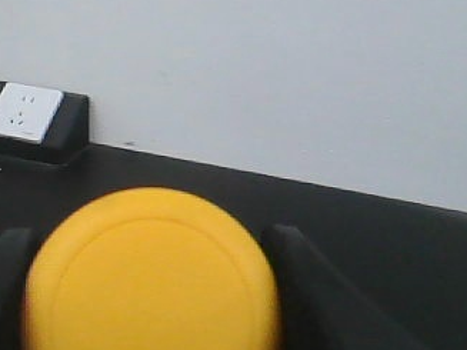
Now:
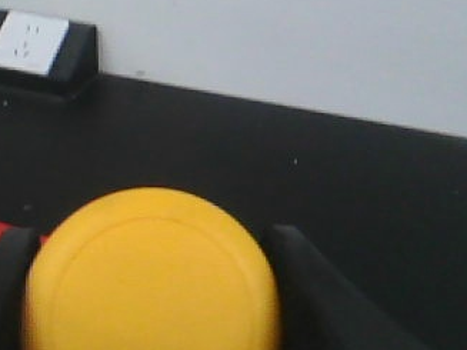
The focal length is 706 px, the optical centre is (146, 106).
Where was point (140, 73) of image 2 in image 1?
[129, 143]
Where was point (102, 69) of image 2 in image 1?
[92, 139]
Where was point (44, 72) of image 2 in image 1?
[38, 139]
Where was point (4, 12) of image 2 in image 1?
[1, 83]
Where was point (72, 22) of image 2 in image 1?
[65, 92]
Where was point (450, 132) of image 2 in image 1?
[424, 201]
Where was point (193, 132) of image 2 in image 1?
hidden
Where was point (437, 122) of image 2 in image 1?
[412, 191]
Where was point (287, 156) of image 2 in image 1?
[270, 220]
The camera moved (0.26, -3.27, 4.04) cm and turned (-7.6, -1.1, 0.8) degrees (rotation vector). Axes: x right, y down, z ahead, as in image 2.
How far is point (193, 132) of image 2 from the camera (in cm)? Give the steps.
In image 1: hidden, so can't triangulate
Depth by eye ≈ 80.0 cm
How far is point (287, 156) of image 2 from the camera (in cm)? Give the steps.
In image 1: (270, 220)
Lens distortion: small
Corrected for the turn = (270, 220) rotated by (7.6, 1.1, -0.8) degrees = (283, 124)
Parallax in y = 124 - 156 = -32 px
Pixels from centre = 124 - 106 = 18 px
Depth = (focal length × move down - pixels from centre × move ahead) / parallax = (706 × (-3.27) - 18 × 4.04) / (-32) = (-2308.62 - 72.72) / (-32) = -2381.34 / (-32) = 74.4 cm
